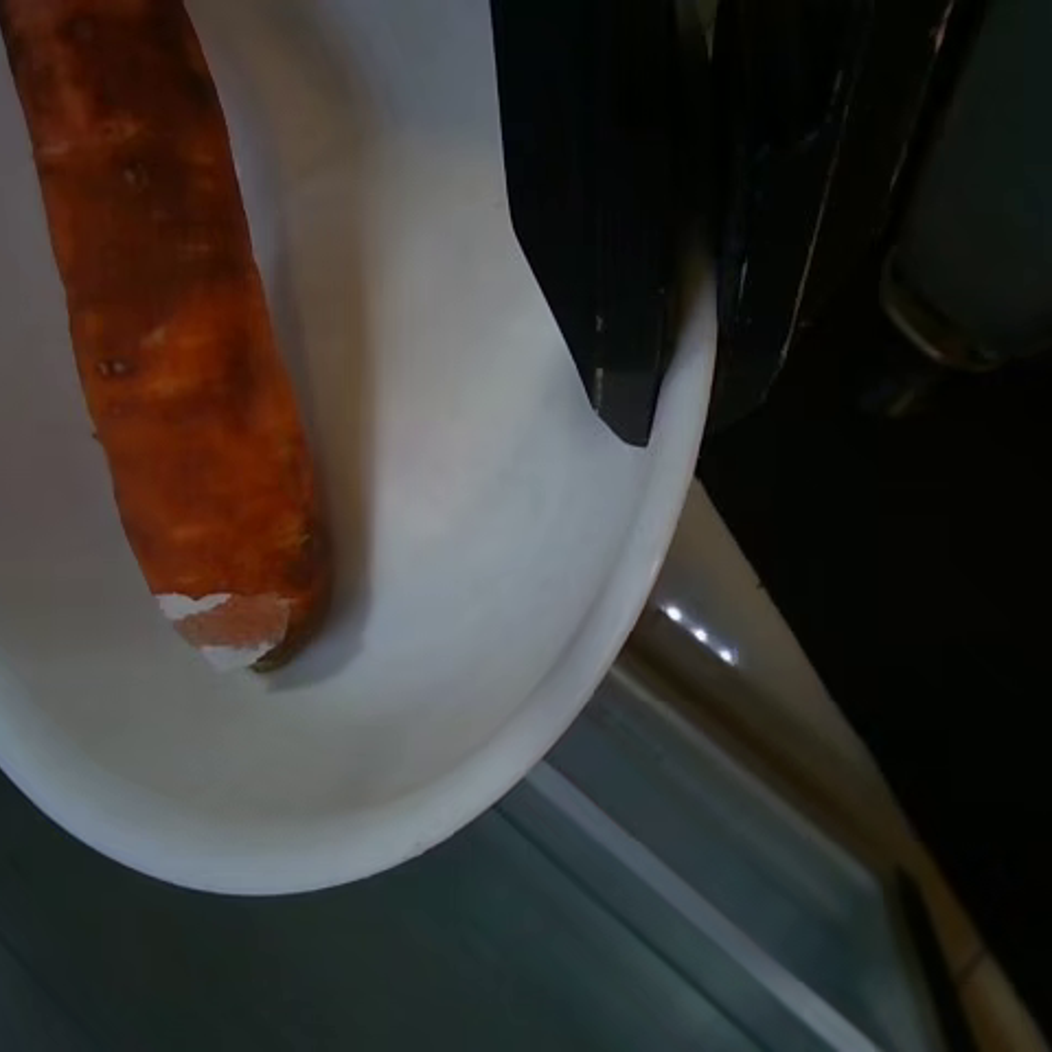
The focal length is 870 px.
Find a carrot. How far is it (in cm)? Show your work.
Location: (169, 329)
Edge pixels: (73, 348), (264, 299)
Apparent size = √((264 - 73)² + (348 - 299)²) = 197 px
Actual size ≈ 2.9 cm
Distance = focal length · actual size / apparent size = 870 · 2.9 / 197 = 12.8 cm
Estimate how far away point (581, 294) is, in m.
0.07
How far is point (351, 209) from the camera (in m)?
0.15
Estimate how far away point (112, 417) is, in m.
0.13
